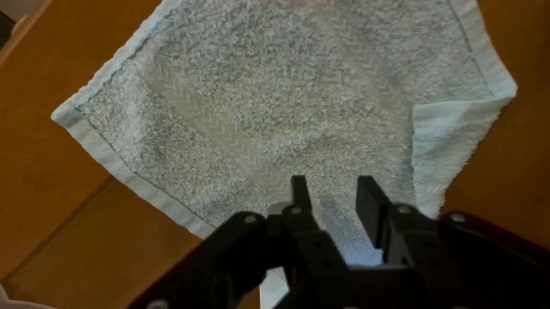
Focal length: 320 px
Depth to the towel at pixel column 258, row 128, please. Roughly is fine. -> 199 mm
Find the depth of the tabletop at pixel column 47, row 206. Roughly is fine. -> 210 mm
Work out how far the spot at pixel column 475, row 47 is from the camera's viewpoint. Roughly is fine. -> 193 mm
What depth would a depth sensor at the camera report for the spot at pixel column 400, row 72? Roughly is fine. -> 194 mm
